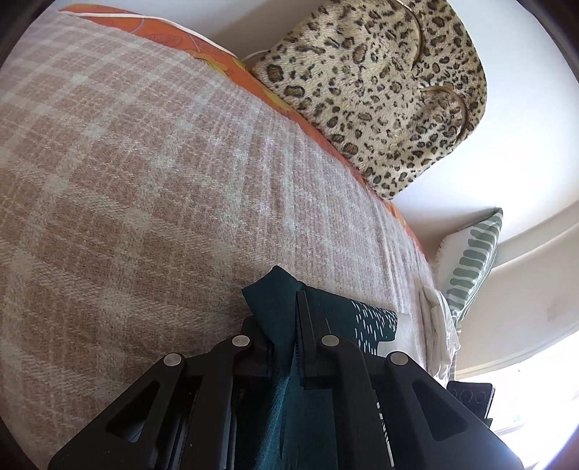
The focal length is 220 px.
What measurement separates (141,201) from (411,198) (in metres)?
0.665

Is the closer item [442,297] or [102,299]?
[102,299]

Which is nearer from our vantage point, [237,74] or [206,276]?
[206,276]

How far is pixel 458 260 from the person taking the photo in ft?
2.223

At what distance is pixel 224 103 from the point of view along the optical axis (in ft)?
0.517

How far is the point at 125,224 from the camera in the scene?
7.9 centimetres

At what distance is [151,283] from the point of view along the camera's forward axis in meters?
0.081

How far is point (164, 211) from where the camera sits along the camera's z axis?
95 millimetres

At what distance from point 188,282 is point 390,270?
26.5cm

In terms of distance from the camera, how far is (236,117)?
16.1cm

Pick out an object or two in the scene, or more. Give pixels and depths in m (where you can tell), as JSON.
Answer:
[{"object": "white wall", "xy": [525, 145]}, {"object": "plaid blanket", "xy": [152, 174], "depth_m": 0.096}]

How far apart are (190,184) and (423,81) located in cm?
37.6

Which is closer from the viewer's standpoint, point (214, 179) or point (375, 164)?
point (214, 179)

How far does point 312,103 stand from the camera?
253 mm

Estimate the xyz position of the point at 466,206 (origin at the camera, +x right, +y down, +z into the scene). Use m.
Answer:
(0.649, -0.118, 0.594)

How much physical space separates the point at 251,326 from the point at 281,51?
0.292 meters

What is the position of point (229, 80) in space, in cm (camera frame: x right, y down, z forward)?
(-5.6, -16.1, 17.8)

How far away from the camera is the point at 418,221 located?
677 millimetres
